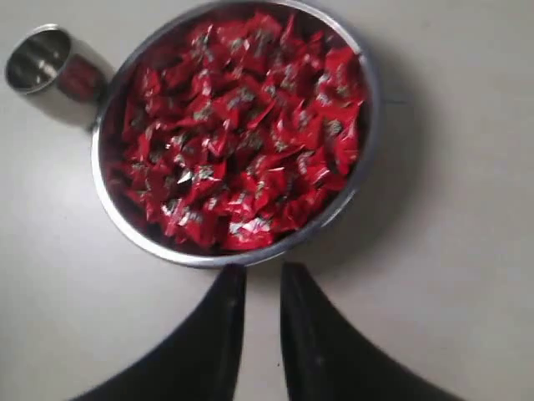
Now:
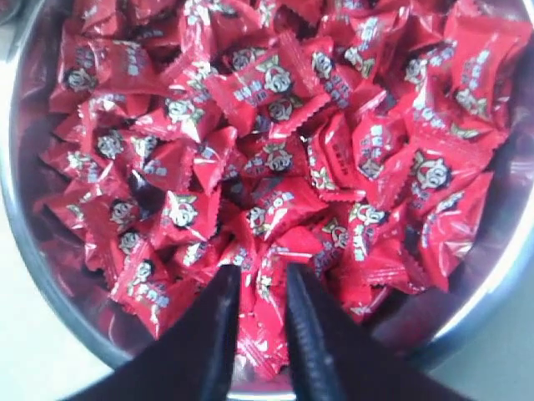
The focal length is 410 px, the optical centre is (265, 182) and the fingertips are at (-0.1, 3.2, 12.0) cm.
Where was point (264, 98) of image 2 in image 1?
[242, 105]
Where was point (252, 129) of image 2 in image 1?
[239, 126]
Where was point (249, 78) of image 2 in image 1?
[233, 97]
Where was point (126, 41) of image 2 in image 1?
[165, 96]
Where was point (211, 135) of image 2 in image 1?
[216, 129]
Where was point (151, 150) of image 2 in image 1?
[184, 141]
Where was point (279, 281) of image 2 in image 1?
[267, 185]
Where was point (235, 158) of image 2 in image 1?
[231, 138]
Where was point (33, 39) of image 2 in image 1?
[108, 113]
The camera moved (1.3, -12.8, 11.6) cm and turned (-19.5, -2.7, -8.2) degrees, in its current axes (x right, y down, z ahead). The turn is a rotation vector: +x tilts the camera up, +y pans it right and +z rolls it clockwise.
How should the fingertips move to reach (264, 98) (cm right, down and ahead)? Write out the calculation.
In image 1: (242, 105)
Lens distortion: small
Corrected for the turn = (242, 105) rotated by (19.5, 2.7, 8.2) degrees = (283, -57)
Disparity in y = -57 - 98 = -155 px
Pixels from centre = -57 - 182 = -239 px
Depth = (focal length · move down - pixels from centre · move ahead) / disparity = (410 · (-12.8) - (-239) · 11.6) / (-155) = (-5248 - (-2772.4)) / (-155) = -2475.6 / (-155) = 16.0 cm
Right of the camera = (x - centre x) · depth / focal length = (264 - 265) · 16.0 / 410 = 0.0 cm
Down from the camera = (y - centre y) · depth / focal length = (98 - 182) · 16.0 / 410 = -3.3 cm
From the fingertips = (right, down, depth) - fingertips = (0.0, -3.3, 16.0) - (-0.1, 3.2, 12.0) = (0.1, -6.5, 4.0) cm
If I closed now, would that point be between the fingertips? no
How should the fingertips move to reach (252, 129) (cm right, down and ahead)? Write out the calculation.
In image 1: (239, 126)
Lens distortion: small
Corrected for the turn = (239, 126) rotated by (19.5, 2.7, 8.2) degrees = (277, -31)
Disparity in y = -31 - 129 = -160 px
Pixels from centre = -31 - 182 = -213 px
Depth = (focal length · move down - pixels from centre · move ahead) / disparity = (410 · (-12.8) - (-213) · 11.6) / (-160) = (-5248 - (-2470.8)) / (-160) = -2777.2 / (-160) = 17.4 cm
Right of the camera = (x - centre x) · depth / focal length = (252 - 265) · 17.4 / 410 = -0.6 cm
Down from the camera = (y - centre y) · depth / focal length = (129 - 182) · 17.4 / 410 = -2.2 cm
From the fingertips = (right, down, depth) - fingertips = (-0.6, -2.2, 17.4) - (-0.1, 3.2, 12.0) = (-0.5, -5.4, 5.4) cm
If I closed now, would that point be between the fingertips? no
